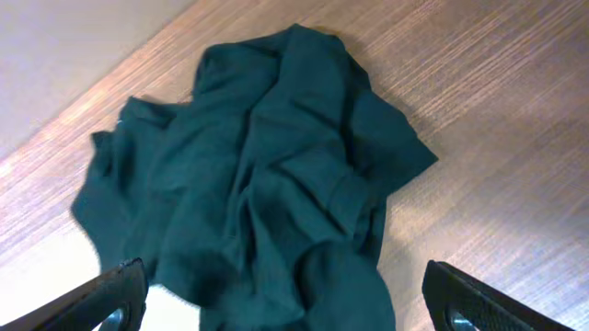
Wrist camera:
Q: How far from the camera would you say the dark cloth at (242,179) is, in cm?
A: Approximately 19.8 cm.
Q: L/R offset to the dark cloth from the tips, in cm?
A: Left by 3.3 cm.
